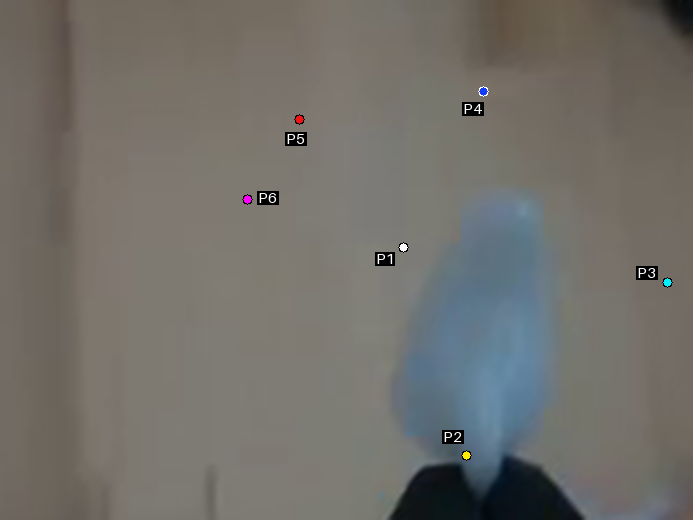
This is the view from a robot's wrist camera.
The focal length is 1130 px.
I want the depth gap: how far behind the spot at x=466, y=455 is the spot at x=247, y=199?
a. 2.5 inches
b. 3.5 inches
b. 3.5 inches
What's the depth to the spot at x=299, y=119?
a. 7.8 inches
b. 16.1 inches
a. 7.8 inches
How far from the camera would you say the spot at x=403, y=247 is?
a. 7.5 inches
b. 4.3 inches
a. 7.5 inches
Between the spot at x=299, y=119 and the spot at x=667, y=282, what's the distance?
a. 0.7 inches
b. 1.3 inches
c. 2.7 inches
c. 2.7 inches
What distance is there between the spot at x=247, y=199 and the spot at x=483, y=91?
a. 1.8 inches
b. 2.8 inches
a. 1.8 inches
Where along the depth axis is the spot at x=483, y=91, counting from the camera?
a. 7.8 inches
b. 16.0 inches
a. 7.8 inches
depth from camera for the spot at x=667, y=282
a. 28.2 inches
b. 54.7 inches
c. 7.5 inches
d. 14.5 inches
c. 7.5 inches
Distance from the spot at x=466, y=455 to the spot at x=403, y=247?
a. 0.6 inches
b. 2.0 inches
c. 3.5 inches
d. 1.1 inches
c. 3.5 inches
